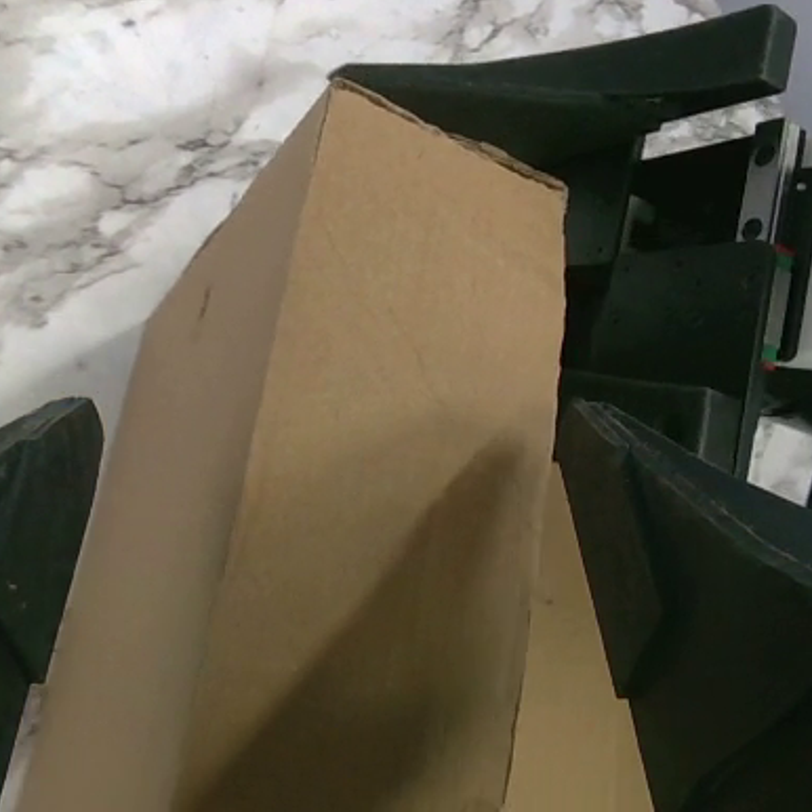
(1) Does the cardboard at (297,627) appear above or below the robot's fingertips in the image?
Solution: below
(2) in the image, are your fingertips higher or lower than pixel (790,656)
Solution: higher
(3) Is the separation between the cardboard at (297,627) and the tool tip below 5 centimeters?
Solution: yes
